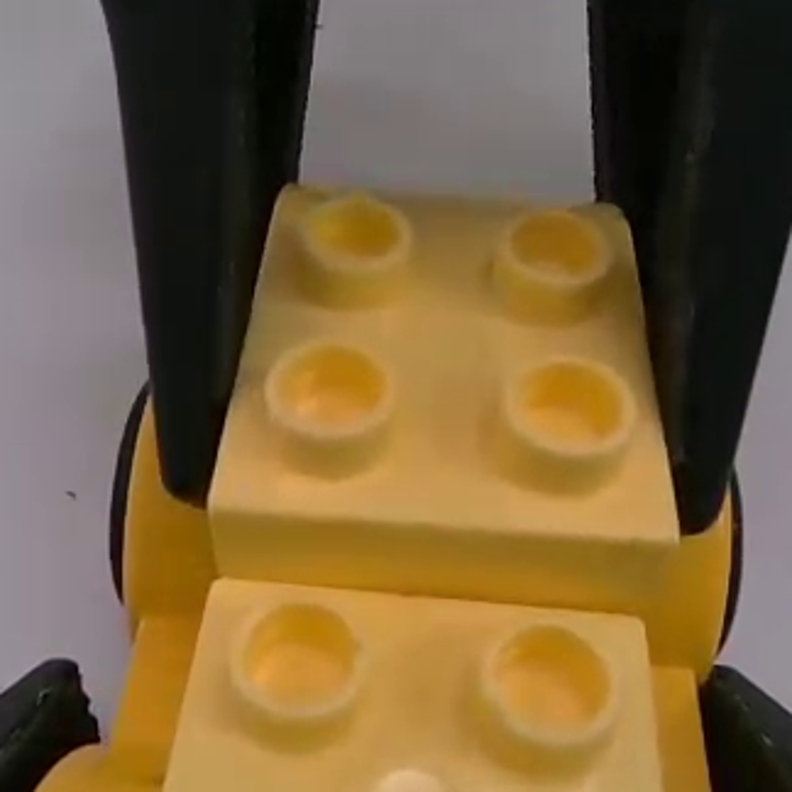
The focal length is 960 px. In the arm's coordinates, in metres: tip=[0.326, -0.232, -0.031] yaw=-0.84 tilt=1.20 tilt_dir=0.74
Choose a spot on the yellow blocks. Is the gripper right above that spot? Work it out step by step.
Yellow blocks: pixel (451, 465)
Going straight down, the gripper lands at: (377, 719)
Offset right in the picture ≈ 0.006 m
Offset up in the picture ≈ 0.004 m
Picture right, in the arm's axes = (cos(yaw), sin(yaw)) = (cos(-0.84), sin(-0.84)) = (0.667, -0.745)
Picture up, in the arm's axes = (-sin(yaw), cos(yaw)) = (0.745, 0.667)
Move = offset right × picture right + offset up × picture up = 0.006 × (0.667, -0.745) + 0.004 × (0.745, 0.667) = (0.007, -0.002) m
New position = tip + move = (0.326, -0.232) + (0.007, -0.002) = (0.333, -0.234) m
Distance to move = √(0.007² + (-0.002)²) = 0.007 m
Lined up (within 0.02 m)? 0.007 < 0.02, so yes
